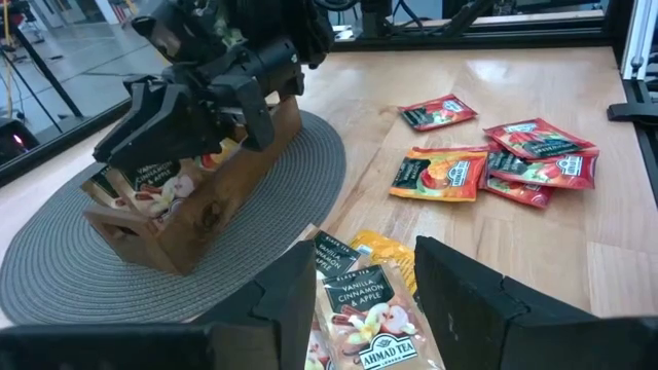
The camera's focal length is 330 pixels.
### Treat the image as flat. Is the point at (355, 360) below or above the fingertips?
below

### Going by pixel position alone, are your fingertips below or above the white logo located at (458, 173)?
below

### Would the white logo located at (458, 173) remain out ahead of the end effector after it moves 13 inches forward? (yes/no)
no

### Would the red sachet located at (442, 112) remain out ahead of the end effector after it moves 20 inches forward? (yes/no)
no

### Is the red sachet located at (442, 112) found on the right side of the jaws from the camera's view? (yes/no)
yes

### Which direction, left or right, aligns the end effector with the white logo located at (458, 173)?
right

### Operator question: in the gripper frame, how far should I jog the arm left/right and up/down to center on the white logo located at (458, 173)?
right by 3.9 inches, then down by 1.2 inches

